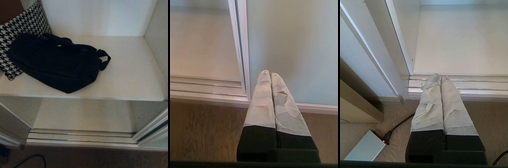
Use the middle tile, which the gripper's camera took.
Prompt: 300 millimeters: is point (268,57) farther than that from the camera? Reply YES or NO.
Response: YES

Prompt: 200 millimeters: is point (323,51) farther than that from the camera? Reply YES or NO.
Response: YES

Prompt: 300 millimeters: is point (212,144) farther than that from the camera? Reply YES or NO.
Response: YES

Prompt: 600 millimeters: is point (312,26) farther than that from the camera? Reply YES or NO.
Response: NO

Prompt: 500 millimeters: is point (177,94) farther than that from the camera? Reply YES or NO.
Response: YES

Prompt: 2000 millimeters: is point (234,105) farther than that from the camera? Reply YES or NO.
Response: NO

